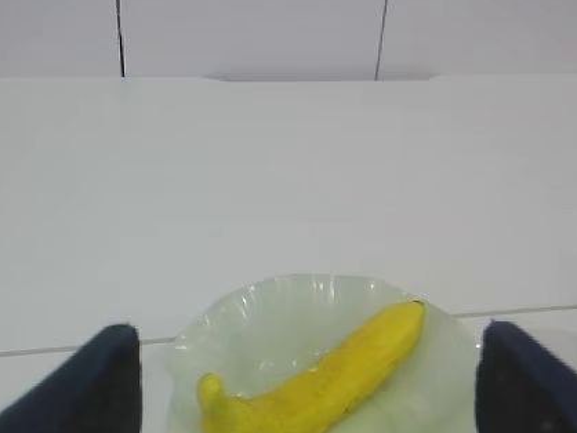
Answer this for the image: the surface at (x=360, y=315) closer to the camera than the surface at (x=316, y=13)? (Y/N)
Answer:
Y
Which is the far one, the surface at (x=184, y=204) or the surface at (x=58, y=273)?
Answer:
The surface at (x=184, y=204)
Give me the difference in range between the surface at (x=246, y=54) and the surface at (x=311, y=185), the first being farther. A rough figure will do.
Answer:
~27 cm
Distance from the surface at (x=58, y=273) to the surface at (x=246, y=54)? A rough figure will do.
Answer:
~55 cm
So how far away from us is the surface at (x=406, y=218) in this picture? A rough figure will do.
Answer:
~72 cm
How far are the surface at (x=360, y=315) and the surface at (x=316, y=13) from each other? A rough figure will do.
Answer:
~64 cm
